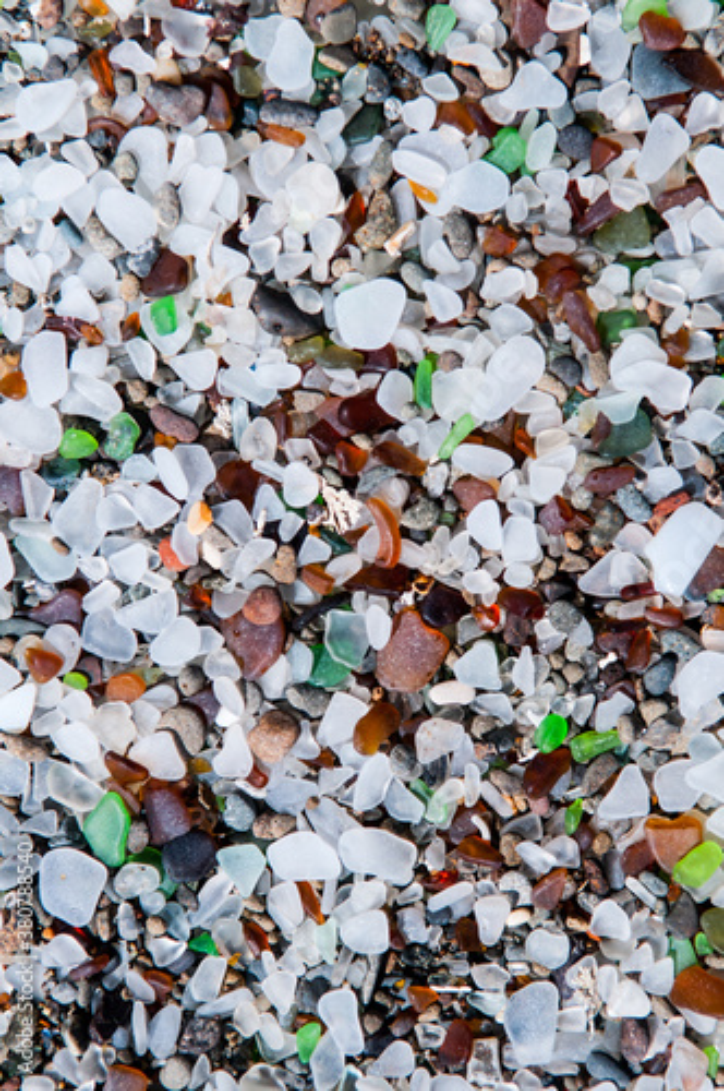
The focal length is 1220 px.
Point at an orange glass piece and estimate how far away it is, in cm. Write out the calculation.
Pixel: (411, 653)
Edge pixels: (395, 690), (424, 622)
Size in the image = √((424 - 395)² + (690 - 622)²) = 74 px
True size ≈ 1.9 cm
Depth = focal length × true size / size in the image = 1220 × 1.9 / 74 = 31.3 cm
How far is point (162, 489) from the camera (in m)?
0.324
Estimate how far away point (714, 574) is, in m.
0.312
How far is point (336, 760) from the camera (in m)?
0.324
